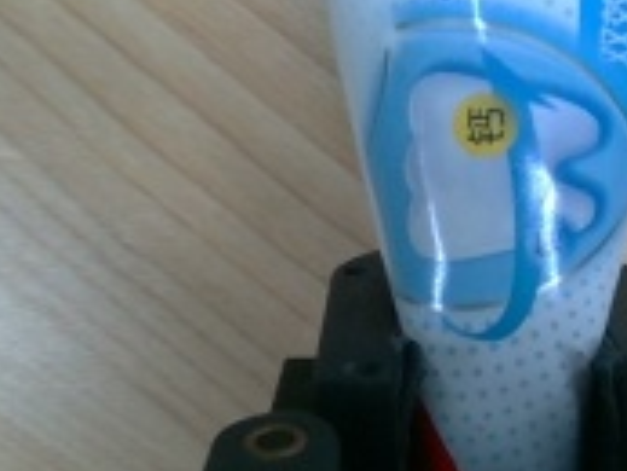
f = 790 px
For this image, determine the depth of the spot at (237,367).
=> about 14.3 cm
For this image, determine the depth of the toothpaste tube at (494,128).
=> about 6.9 cm
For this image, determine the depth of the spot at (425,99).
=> about 7.0 cm
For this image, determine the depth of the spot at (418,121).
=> about 7.1 cm
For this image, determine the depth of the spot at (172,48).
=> about 14.0 cm
